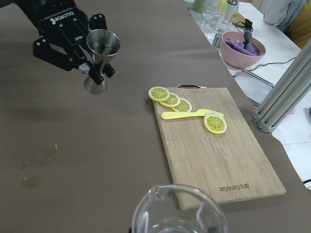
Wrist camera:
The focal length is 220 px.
Looking through the camera, point (281, 52) is about 118.7 centimeters away.
From the look of it, point (18, 139) is 45.9 centimeters from the camera.
The range offset of point (57, 125) beyond point (9, 191) is 11.0 centimeters.
